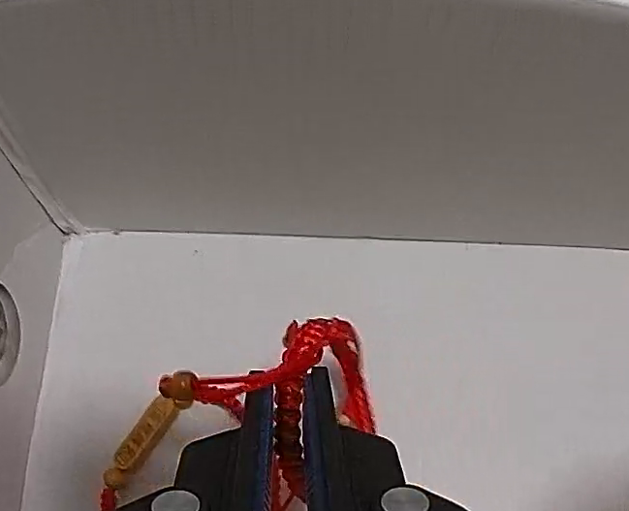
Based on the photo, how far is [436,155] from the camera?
174mm

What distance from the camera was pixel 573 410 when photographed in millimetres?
198

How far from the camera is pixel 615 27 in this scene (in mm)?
123

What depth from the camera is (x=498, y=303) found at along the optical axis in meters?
0.21

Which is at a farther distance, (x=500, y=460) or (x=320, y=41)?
(x=500, y=460)

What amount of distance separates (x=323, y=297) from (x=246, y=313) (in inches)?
1.11

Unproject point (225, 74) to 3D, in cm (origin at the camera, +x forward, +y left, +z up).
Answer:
(14.4, 2.2, 4.5)

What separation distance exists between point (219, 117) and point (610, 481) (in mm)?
181

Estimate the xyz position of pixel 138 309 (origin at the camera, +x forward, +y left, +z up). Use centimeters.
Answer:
(21.0, 6.4, -2.0)

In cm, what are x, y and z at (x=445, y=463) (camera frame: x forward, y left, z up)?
(19.0, -4.5, -7.0)

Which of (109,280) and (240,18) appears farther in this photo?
(109,280)

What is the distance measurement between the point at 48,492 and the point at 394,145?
162 mm

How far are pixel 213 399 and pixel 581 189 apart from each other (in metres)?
0.14

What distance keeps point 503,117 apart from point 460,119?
0.040ft

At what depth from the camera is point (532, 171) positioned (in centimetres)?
17.9

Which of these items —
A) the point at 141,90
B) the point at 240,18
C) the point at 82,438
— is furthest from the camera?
the point at 82,438

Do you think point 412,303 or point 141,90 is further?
point 412,303

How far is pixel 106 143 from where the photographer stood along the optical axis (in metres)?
0.17

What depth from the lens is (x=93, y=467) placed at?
7.30 inches

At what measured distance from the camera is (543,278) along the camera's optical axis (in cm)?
22.0

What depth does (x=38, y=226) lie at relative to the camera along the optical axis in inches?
7.74

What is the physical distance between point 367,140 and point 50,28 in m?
0.09

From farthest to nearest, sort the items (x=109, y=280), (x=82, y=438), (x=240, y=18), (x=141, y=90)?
(x=109, y=280) > (x=82, y=438) > (x=141, y=90) > (x=240, y=18)
